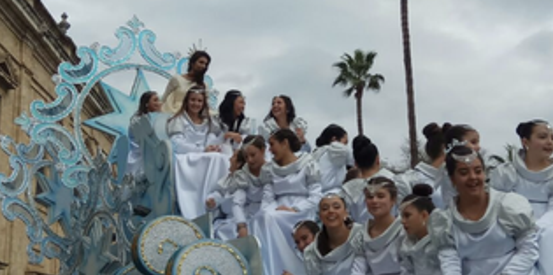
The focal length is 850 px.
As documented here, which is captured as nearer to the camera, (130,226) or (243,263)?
(243,263)

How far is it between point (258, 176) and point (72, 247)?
199cm

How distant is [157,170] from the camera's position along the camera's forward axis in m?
7.35

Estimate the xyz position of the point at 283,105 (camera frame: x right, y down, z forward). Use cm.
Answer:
(7, -33, 873)

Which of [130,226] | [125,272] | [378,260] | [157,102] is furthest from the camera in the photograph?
[157,102]

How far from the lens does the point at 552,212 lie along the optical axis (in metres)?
5.34

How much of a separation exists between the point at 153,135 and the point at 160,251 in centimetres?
238

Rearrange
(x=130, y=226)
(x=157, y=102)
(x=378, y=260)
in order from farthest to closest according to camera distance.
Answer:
(x=157, y=102) > (x=130, y=226) > (x=378, y=260)

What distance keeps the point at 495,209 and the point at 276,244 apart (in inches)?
92.2

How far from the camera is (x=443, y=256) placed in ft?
14.5

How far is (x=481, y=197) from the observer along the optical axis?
175 inches

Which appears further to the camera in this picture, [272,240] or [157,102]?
[157,102]

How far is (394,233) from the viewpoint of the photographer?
4.92m

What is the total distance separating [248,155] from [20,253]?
53.2 ft

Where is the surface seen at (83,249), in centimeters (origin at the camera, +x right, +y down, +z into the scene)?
(-170, 99, 745)

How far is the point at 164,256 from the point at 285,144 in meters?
1.78

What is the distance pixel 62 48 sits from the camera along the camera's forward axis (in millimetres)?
25240

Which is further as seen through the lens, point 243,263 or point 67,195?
point 67,195

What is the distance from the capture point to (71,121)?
31.4 feet

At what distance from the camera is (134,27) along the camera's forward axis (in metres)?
9.71

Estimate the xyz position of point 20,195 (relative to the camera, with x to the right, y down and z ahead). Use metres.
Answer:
(-2.61, 0.59, 8.59)

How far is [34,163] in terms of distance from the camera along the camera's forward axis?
8.67 m

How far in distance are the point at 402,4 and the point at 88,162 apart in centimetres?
1797
